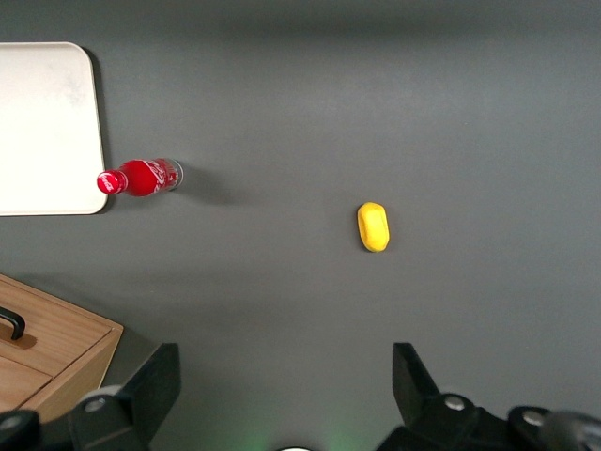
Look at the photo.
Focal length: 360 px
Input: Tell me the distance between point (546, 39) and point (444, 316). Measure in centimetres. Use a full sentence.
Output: A straight line from point (546, 39) to point (444, 316) would be 47.9 centimeters long.
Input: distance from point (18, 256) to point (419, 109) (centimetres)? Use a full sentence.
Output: Measured point to point, point (18, 256) and point (419, 109) are 72.3 centimeters apart.
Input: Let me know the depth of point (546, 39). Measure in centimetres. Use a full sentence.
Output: The estimated depth of point (546, 39) from the camera is 56.2 centimeters.
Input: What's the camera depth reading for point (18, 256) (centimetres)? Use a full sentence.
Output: The camera sees point (18, 256) at a depth of 62.0 centimeters.
